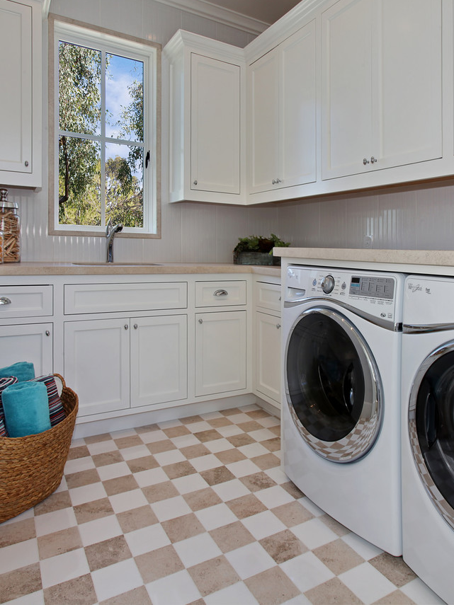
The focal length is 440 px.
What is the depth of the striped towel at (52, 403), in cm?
179.2
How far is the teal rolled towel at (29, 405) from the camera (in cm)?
159.9
